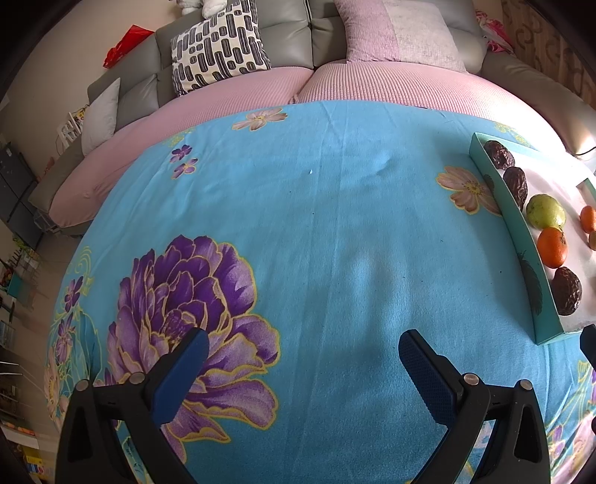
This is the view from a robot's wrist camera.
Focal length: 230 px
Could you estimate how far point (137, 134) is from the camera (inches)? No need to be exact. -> 20 in.
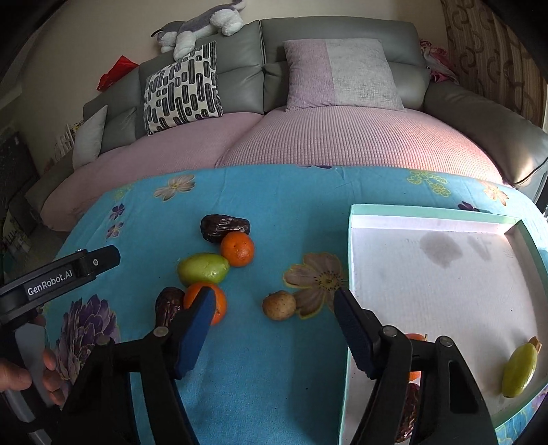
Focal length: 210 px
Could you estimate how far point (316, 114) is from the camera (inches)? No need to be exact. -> 20 in.
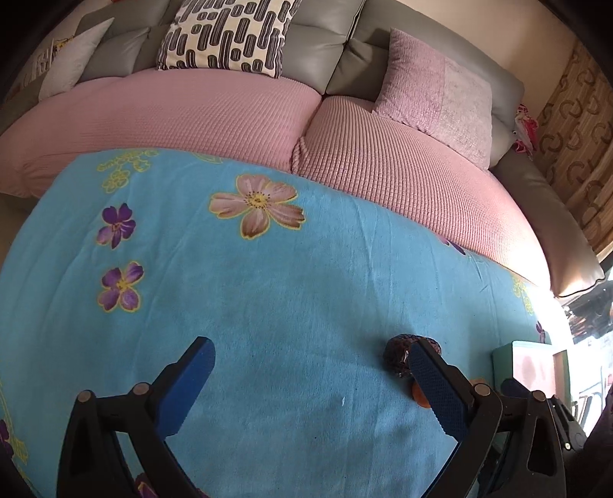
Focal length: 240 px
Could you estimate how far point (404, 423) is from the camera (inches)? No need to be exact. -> 6 in.
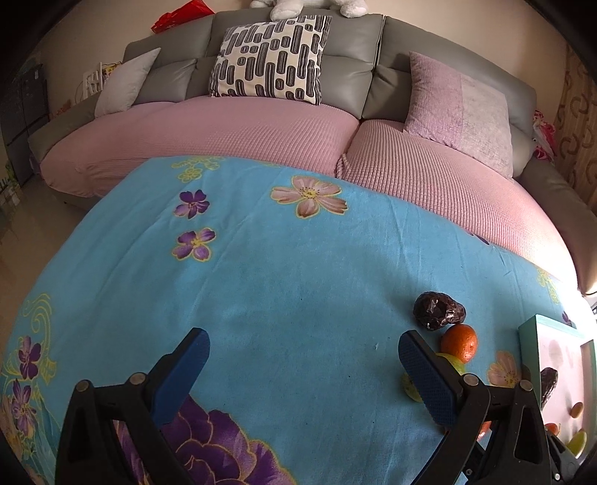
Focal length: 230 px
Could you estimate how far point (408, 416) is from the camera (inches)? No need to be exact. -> 5 in.
